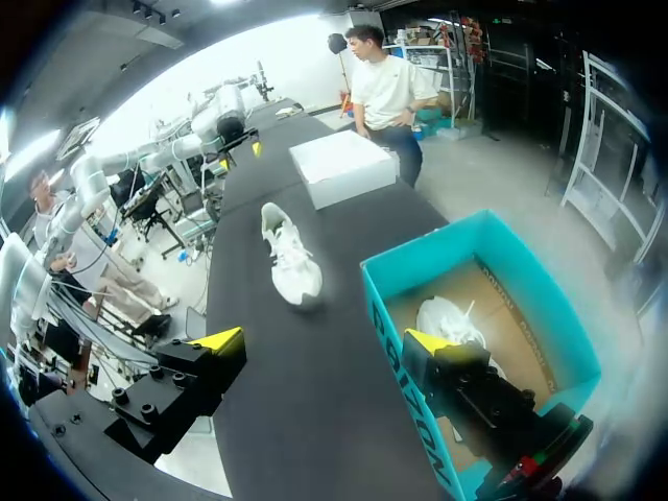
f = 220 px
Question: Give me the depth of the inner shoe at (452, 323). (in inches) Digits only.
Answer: 11.6

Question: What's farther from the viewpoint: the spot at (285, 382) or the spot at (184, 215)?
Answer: spot at (184, 215)

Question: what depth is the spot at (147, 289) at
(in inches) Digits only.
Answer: 55.6

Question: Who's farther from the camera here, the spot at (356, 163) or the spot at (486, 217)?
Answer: spot at (356, 163)

